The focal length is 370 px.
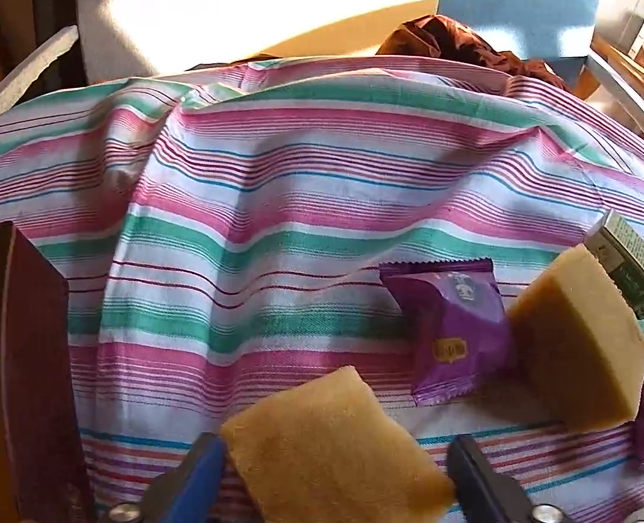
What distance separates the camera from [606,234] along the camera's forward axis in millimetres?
183

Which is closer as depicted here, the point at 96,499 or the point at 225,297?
the point at 96,499

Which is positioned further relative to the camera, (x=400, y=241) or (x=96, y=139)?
(x=96, y=139)

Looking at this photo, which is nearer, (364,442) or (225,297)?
(364,442)

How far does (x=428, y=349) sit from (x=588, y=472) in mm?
114

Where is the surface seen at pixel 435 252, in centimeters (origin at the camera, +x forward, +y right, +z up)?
(17.9, 5.6, 0.6)

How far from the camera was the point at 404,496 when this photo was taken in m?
0.09

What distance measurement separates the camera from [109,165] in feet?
0.64

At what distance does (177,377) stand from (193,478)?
0.07m

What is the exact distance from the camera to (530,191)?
0.23 metres

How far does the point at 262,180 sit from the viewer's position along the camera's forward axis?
0.22 meters

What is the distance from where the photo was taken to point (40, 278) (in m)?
0.14

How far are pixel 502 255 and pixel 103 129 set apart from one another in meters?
0.29

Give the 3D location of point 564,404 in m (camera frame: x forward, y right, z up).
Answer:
(0.136, 0.113, -0.061)

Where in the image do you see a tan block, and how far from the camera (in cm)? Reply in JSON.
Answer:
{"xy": [331, 484], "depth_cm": 9.4}

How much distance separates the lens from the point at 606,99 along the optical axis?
36.95 inches

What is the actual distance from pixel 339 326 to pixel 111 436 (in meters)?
0.11

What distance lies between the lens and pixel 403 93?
0.757ft
